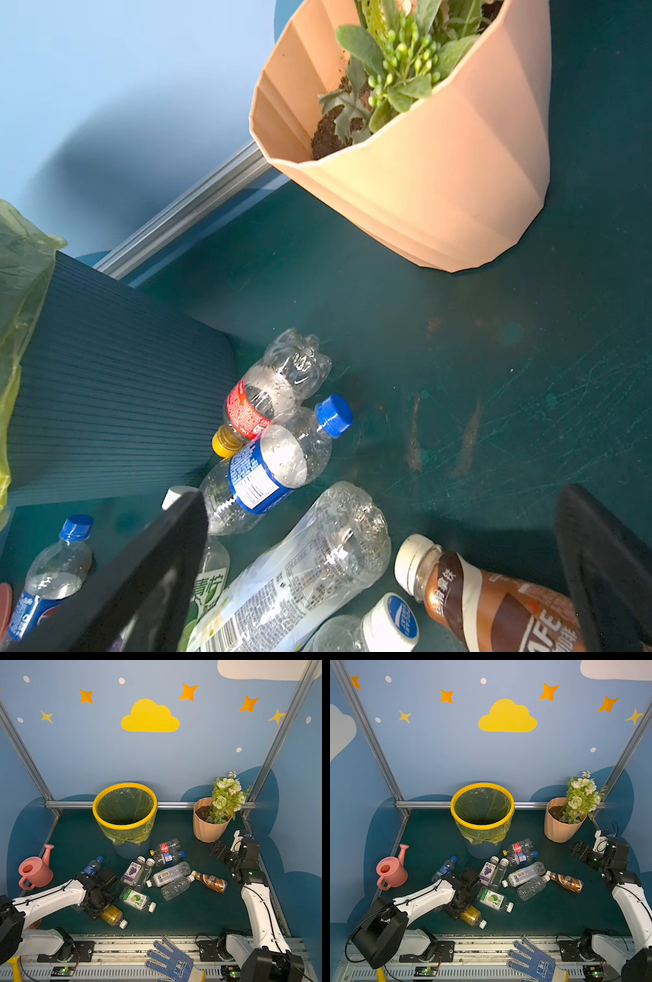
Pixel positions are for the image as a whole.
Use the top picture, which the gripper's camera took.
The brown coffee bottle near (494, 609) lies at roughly 19.9 cm from the camera.
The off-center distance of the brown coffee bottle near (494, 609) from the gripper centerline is 7.0 cm to the right.
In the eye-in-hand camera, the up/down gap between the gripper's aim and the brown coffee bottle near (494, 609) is 14.4 cm down.
